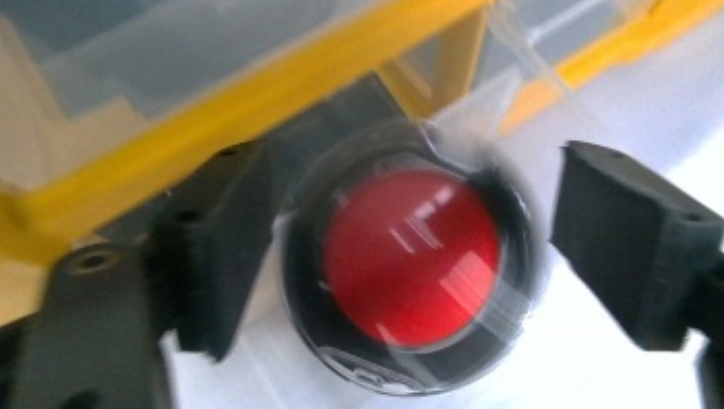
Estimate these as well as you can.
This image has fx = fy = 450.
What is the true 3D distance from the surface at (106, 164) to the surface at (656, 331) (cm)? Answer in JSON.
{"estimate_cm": 11.1}
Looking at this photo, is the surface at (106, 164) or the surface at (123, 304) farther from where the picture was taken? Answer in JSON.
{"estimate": "surface at (106, 164)"}
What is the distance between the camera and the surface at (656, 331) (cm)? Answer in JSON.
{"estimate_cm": 7.7}
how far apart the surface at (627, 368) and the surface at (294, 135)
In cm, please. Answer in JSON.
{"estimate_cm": 18.1}
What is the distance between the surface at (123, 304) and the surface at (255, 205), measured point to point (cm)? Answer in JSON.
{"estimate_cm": 3.4}
